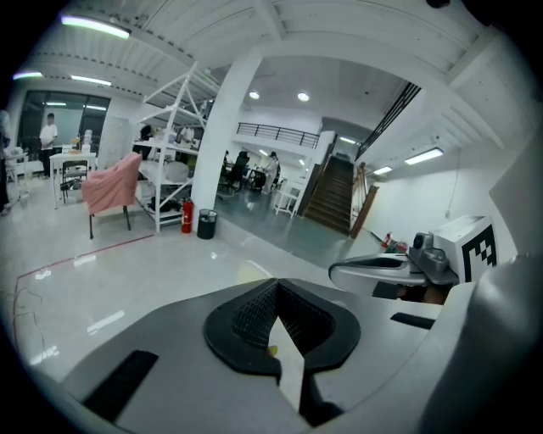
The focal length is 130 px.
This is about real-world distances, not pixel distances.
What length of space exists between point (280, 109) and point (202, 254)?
315.28 inches

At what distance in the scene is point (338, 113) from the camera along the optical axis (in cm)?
467.1

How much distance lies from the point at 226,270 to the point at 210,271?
5.79 inches

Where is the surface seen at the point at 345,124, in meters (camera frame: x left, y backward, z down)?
(-3.484, -4.972, -4.547)

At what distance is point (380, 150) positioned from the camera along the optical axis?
2.506 m

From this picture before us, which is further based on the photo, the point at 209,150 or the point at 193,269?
the point at 209,150

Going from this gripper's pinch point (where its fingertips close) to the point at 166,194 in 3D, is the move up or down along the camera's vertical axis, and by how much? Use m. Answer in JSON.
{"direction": "up", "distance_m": 0.389}

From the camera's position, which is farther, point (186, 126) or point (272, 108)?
point (272, 108)

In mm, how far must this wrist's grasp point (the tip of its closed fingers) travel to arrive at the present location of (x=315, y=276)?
1326

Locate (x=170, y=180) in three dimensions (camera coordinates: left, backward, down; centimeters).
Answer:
(119.8, -122.4, -43.0)

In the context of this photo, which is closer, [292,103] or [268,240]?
[268,240]

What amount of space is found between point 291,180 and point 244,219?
3.942 ft

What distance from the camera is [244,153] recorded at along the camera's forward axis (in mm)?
3140

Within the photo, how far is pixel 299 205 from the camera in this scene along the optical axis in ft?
9.493

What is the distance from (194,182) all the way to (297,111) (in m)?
7.094

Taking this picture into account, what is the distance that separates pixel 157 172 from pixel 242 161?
7.705ft

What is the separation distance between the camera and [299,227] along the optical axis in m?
2.155

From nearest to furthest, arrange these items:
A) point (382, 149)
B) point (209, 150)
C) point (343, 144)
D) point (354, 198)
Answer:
1. point (209, 150)
2. point (382, 149)
3. point (354, 198)
4. point (343, 144)

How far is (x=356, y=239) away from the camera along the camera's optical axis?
2659 mm

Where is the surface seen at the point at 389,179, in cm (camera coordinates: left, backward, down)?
(-417.5, -365.1, -138.1)

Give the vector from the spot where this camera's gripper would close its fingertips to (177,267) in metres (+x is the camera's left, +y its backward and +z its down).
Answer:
(0.873, -0.840, 0.400)

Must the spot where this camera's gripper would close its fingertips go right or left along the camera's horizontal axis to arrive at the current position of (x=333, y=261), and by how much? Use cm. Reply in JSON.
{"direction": "right", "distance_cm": 69.8}

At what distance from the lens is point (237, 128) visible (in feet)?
22.731

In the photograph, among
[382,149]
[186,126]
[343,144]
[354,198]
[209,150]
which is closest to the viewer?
[209,150]

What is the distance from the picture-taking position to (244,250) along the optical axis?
59.10 inches

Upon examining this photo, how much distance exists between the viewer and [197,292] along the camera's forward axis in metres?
0.819

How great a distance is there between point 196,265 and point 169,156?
17.739ft
